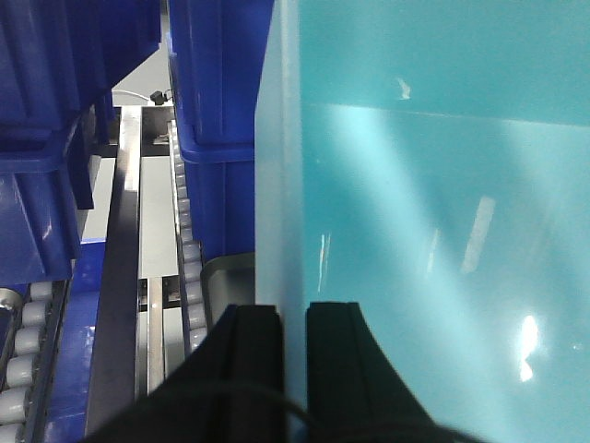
How far is it from the pale turquoise plastic bin at pixel (414,231) over to the point at (300,363)?
=> 14.6 cm
Is it the point at (363,379) or the point at (384,36) that's farther from the camera?
=> the point at (384,36)
Compare the depth of the point at (300,363) and the point at (555,225); which is closer to the camera?
=> the point at (300,363)
How much distance separates the camera from the pale turquoise plastic bin at pixel (414,231)?
=> 22.2 cm
